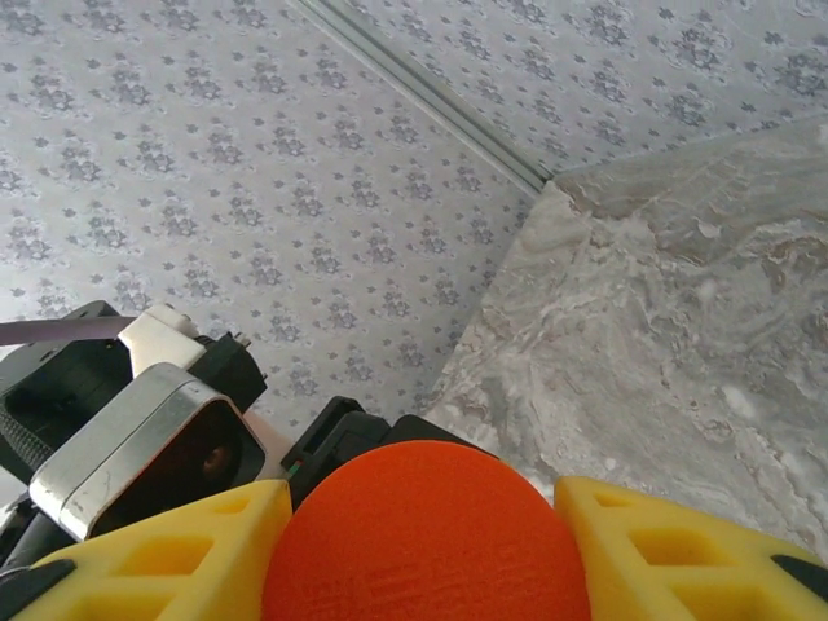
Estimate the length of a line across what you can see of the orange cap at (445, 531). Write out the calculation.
Real span: about 4.4 cm
Endpoints: (285, 531), (568, 531)
Span in the image = 568 - 285 = 283 px
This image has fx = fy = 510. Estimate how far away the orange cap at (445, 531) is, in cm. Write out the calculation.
Depth = focal length * real span / span in the image = 510 * 4.4 / 283 = 7.9 cm
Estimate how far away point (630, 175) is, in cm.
61.7
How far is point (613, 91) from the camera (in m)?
0.57
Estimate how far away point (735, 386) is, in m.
0.37
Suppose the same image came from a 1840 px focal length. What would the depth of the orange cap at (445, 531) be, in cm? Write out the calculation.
Depth = focal length * real span / span in the image = 1840 * 4.4 / 283 = 28.6 cm
